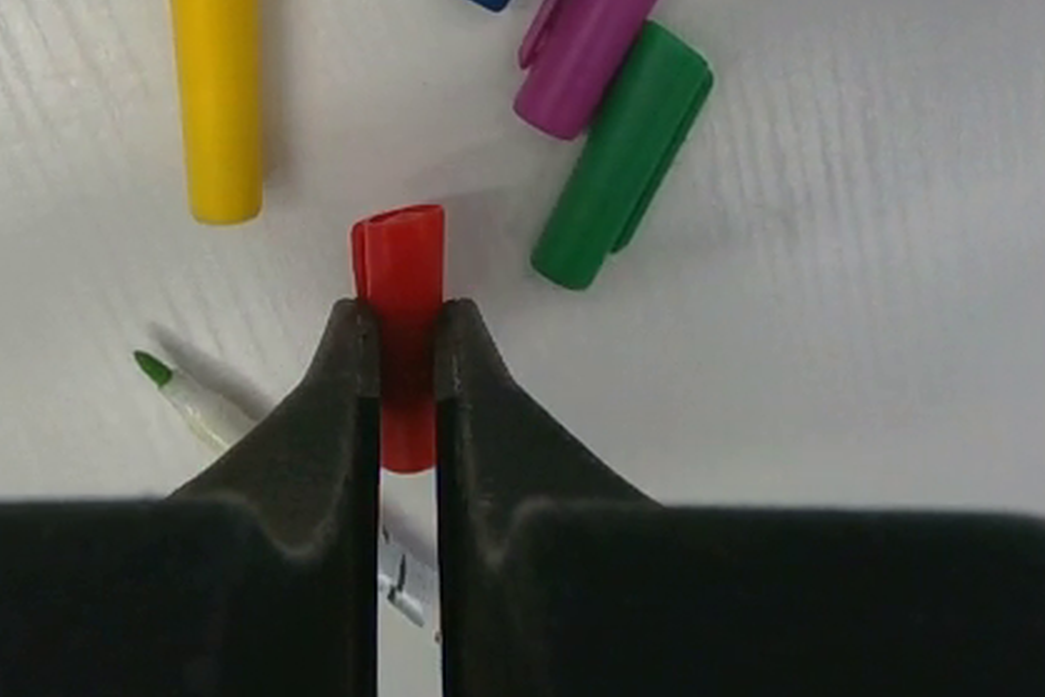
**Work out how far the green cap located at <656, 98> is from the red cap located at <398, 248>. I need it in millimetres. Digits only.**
43

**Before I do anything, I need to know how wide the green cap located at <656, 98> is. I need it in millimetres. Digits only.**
13

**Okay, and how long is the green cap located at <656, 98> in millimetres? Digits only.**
41

